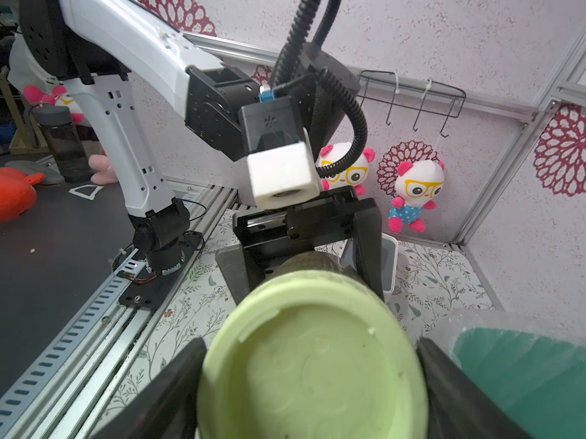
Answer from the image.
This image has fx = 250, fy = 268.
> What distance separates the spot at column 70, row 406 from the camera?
36.6 cm or so.
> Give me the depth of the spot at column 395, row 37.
About 51.3 cm from the camera.
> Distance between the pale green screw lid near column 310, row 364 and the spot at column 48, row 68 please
My estimate is 42.7 cm.
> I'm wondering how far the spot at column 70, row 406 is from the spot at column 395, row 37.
Around 82.0 cm.
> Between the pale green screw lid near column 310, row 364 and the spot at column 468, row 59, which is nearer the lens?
the pale green screw lid near column 310, row 364
